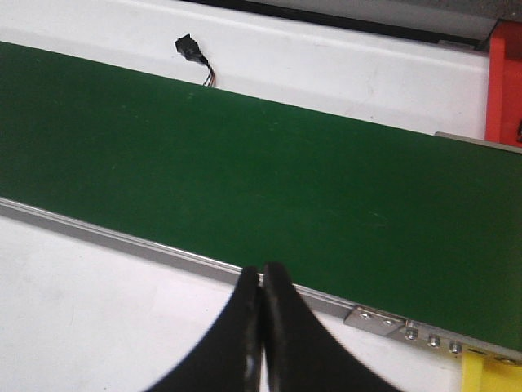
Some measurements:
Prompt: To make the small black connector at x=188, y=46 as far from the camera as the aluminium rail at x=148, y=245, which way would the small black connector at x=188, y=46 need to move, toward the camera or away from the camera?
Response: Toward the camera

Prompt: Which sideways error, left or right from the camera's view, does the gripper have when the small black connector at x=188, y=46 is the reference?
Response: Right

Prompt: Picture this frame reflected across its vertical center line. On which side of the aluminium rail at x=148, y=245, right or left, does the green conveyor belt at x=245, y=163 land?
Response: Left

Prompt: After a quarter turn clockwise, is the green conveyor belt at x=245, y=163 above or below the aluminium rail at x=148, y=245?
Response: Below

Prompt: Suppose you list the objects from nearest to farthest relative to the camera. Is the aluminium rail at x=148, y=245 listed later than the small black connector at x=188, y=46?
Response: No

